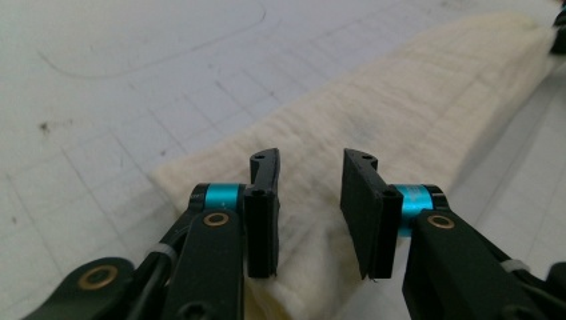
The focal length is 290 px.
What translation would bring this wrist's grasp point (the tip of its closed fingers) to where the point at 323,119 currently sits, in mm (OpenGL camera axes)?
(12, 29, -41)

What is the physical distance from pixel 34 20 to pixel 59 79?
0.182 feet

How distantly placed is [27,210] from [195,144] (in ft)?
0.217

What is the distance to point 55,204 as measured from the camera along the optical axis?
4.28 inches

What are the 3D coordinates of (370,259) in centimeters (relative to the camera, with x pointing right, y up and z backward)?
(2.3, -2.7, -7.8)

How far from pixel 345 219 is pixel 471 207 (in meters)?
0.081

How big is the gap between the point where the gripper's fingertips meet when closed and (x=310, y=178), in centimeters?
0.7

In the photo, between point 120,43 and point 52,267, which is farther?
point 120,43

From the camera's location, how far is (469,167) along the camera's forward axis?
157 millimetres

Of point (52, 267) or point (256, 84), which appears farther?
point (256, 84)

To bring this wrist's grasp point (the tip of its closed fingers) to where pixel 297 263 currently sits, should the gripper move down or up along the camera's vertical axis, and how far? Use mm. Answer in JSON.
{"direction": "down", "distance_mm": 25}

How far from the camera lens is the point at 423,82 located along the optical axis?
19.2cm

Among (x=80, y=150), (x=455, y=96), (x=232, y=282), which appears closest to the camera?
(x=232, y=282)

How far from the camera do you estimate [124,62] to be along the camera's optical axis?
0.159m

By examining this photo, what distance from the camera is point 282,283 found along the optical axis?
0.086 meters

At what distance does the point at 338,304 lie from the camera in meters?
0.088

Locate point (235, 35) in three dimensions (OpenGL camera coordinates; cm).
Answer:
(-3.2, 8.3, -19.2)

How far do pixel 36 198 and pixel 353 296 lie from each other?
121 mm

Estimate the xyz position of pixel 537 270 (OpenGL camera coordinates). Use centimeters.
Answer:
(10.9, -4.7, -12.4)

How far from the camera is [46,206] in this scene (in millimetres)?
108

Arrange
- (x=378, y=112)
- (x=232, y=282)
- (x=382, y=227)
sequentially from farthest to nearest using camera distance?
1. (x=378, y=112)
2. (x=382, y=227)
3. (x=232, y=282)

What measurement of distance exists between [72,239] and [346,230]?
9.8cm

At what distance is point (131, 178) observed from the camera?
4.74 inches

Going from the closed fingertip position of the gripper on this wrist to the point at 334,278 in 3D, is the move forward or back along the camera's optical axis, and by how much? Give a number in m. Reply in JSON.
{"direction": "back", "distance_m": 0.022}

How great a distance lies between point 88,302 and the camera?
48mm

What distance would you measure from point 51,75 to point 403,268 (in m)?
0.183

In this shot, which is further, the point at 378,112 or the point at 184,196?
the point at 378,112
